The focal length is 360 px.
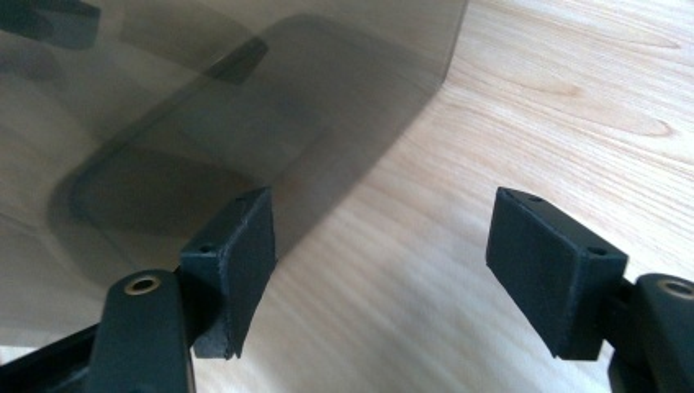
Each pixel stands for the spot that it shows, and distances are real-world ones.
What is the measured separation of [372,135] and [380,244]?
0.190 ft

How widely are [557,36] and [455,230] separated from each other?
0.141 meters

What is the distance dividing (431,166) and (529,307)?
3.49 inches

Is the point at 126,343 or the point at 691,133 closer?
the point at 126,343

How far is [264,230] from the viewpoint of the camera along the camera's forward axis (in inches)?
3.63

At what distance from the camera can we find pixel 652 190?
145mm

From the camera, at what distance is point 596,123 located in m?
0.166

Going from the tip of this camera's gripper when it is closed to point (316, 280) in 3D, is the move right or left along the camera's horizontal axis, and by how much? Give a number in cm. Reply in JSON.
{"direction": "left", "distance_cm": 2.0}

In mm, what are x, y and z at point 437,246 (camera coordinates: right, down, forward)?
(37, 19, 141)

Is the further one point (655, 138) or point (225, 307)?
point (655, 138)

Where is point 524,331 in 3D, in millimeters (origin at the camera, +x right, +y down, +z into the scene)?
(62, 46, 122)

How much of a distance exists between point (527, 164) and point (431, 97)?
59 mm

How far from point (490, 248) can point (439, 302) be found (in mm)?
36

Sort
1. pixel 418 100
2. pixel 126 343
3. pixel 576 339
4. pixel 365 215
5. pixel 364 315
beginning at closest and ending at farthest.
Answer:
1. pixel 126 343
2. pixel 576 339
3. pixel 364 315
4. pixel 365 215
5. pixel 418 100

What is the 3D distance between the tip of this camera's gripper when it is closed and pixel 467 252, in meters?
0.049

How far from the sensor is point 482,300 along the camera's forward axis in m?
0.129

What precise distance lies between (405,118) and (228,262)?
13.2cm

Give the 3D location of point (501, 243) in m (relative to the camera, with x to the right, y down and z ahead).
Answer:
(0.042, 0.012, 0.095)

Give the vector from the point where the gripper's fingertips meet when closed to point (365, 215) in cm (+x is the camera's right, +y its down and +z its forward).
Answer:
(0.0, -0.1, 3.9)

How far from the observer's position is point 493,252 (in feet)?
0.333

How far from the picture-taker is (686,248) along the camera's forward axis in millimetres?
131

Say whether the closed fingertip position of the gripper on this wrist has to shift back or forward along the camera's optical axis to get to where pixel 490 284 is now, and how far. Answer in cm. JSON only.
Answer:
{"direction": "forward", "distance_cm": 1.9}

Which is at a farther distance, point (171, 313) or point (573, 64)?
point (573, 64)

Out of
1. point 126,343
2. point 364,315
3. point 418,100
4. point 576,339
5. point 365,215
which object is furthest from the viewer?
point 418,100

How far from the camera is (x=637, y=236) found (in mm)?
135

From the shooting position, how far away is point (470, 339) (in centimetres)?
12.2

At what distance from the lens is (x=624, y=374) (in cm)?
6.2
